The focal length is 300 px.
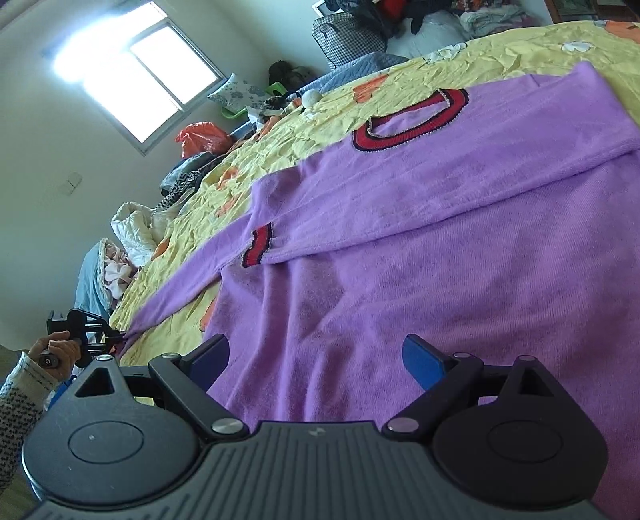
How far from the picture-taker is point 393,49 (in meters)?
1.478

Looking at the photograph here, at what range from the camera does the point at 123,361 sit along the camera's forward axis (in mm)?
464

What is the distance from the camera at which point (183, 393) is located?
68 mm

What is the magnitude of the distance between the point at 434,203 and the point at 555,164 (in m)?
0.104

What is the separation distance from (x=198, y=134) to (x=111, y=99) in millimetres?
1140

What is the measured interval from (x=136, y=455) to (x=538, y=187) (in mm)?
241

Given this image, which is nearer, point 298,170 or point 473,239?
point 473,239

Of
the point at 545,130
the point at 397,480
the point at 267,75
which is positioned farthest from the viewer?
the point at 267,75

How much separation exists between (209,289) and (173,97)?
245.8cm

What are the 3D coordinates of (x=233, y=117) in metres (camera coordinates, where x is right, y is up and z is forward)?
(-0.692, 1.273, 2.215)

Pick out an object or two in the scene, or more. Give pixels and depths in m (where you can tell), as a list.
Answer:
- white padded garment (132,227): 0.819 m
- purple sweater (419,247): 0.203 m
- striped cuff (258,249): 0.331 m
- window (132,68)
- yellow quilt (328,105)

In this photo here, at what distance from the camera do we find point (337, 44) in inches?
58.77

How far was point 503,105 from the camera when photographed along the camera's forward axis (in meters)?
0.230

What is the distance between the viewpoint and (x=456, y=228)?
193mm

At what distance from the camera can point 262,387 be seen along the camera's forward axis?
21.1 centimetres

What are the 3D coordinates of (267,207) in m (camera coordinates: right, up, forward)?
(-0.065, 0.083, 0.389)

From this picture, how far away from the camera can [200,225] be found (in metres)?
0.604

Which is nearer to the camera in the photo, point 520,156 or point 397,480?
point 397,480
